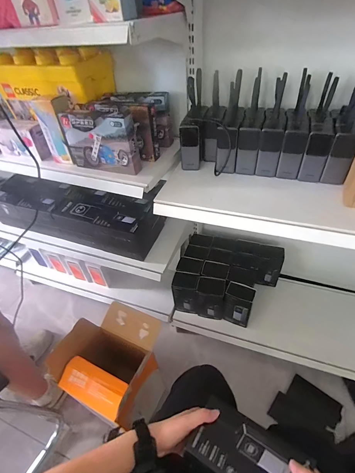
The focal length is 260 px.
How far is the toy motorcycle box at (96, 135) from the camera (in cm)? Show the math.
Opposite edges: (51, 101), (140, 170)
True size ~ 30.1 cm
Size in pixels = sqrt((140 - 51)**2 + (170 - 101)**2) = 113 px
Distance = focal length * true size / size in pixels = 260 * 30.1 / 113 = 69.3 cm
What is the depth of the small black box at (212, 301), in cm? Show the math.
Opposite edges: (211, 278), (211, 319)
True size ~ 16.2 cm
Size in pixels = 319 - 278 = 41 px
Distance = focal length * true size / size in pixels = 260 * 16.2 / 41 = 102.7 cm
